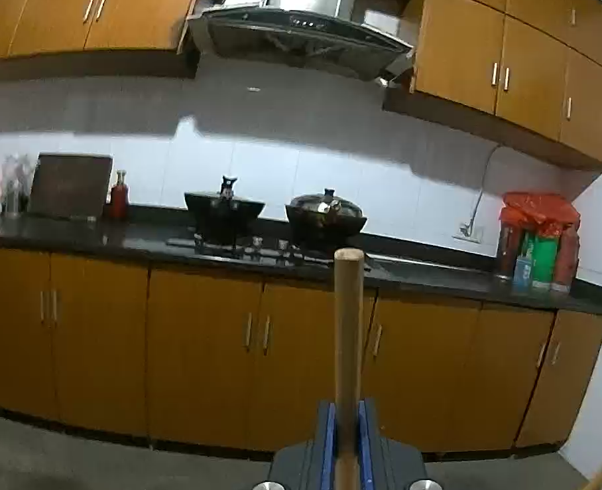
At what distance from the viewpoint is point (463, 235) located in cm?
197.5

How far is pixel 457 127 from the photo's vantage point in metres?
1.861

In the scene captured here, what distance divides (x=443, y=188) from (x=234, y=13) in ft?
4.166

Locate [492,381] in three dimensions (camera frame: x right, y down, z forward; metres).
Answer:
(0.767, 0.534, 1.451)

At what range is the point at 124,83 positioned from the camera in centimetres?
173.9

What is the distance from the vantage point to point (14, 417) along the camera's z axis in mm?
1315

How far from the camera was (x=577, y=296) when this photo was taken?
1.659 m

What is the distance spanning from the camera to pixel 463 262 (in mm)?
1972

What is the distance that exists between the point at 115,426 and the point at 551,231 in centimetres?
211.9

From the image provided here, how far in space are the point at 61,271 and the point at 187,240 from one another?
0.493 meters

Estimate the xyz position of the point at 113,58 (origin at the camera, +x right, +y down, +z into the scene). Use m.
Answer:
(-0.801, -0.808, 1.481)

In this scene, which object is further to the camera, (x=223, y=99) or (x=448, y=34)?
(x=223, y=99)

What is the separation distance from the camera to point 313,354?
53.63 inches

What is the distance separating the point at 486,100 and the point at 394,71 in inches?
16.22

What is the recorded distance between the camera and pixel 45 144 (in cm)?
171.7

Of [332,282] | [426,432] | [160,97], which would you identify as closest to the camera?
[332,282]

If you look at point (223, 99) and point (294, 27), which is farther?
point (223, 99)

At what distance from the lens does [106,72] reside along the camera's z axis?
1657 millimetres

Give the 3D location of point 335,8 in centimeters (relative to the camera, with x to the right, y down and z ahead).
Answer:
(11.4, -98.7, 149.7)

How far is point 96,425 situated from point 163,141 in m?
1.245

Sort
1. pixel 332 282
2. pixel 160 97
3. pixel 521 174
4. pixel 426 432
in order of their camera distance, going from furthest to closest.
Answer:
pixel 521 174 → pixel 160 97 → pixel 426 432 → pixel 332 282

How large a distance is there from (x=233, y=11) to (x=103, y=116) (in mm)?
834

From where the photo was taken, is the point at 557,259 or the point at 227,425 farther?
the point at 557,259
